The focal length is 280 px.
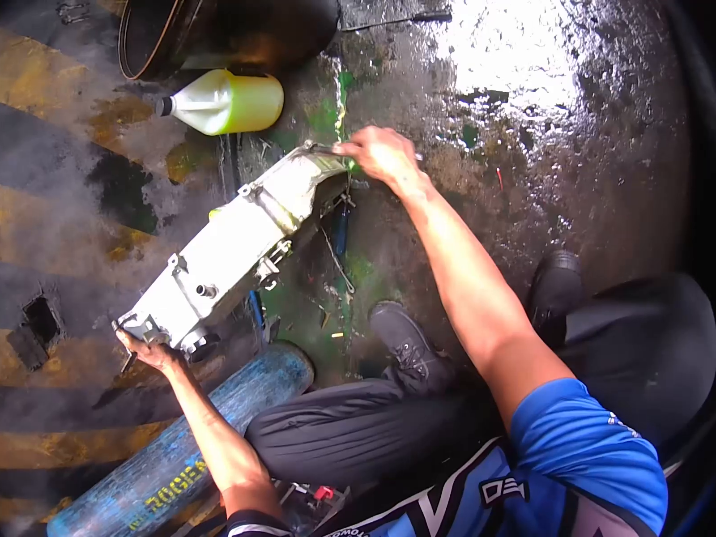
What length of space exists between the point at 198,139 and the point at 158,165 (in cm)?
14.1

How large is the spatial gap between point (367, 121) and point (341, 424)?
0.562 metres

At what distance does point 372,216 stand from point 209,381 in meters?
0.789

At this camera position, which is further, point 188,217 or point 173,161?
point 188,217

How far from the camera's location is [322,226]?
0.656 metres

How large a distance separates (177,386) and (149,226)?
39.7cm

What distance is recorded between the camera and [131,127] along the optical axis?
15.78 inches

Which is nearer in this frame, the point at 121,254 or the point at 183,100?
the point at 183,100

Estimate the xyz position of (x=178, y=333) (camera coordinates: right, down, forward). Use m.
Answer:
(-0.270, 0.098, 0.346)

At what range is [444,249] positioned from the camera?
31.7cm

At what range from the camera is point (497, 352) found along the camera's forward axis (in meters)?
0.265

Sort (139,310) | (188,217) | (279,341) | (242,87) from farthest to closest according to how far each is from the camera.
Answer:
(279,341), (188,217), (242,87), (139,310)

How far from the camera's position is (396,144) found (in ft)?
1.190

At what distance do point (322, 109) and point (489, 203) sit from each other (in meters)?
0.392

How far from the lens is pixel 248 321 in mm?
917

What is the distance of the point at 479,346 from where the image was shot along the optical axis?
0.288m

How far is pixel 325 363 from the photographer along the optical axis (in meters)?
0.905

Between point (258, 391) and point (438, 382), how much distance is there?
1.721 ft

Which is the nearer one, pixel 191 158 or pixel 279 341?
pixel 191 158

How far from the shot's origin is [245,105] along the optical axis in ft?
1.469

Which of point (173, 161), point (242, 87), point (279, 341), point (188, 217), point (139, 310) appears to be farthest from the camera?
point (279, 341)

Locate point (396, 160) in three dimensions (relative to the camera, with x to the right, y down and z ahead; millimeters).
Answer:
(54, -144, 350)

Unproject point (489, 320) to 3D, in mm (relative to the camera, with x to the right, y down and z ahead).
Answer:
(147, 57, 278)
